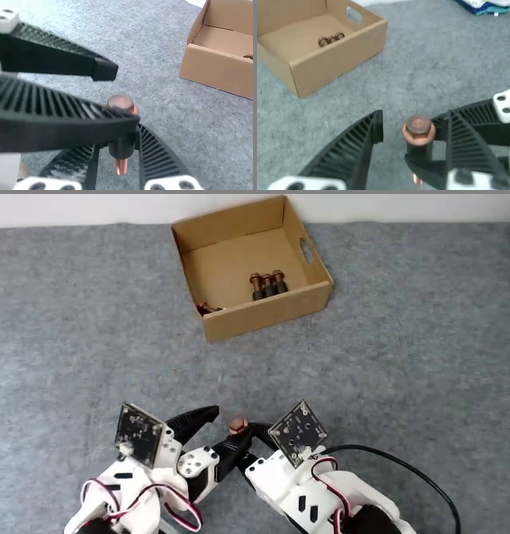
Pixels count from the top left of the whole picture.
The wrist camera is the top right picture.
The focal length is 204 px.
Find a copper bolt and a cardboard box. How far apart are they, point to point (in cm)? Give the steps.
Copper bolt: pixel (418, 130), depth: about 12.5 cm
Cardboard box: pixel (336, 63), depth: about 32.5 cm
Offset across the image: about 12.2 cm
Depth offset = 32.5 - 12.5 = 20.0 cm
Straight-line distance = sqrt(offset across the image^2 + depth offset^2) = sqrt(12.2^2 + 20.0^2) = 23.4 cm
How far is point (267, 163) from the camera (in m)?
0.237
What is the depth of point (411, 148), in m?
0.133
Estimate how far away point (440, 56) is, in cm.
43.6
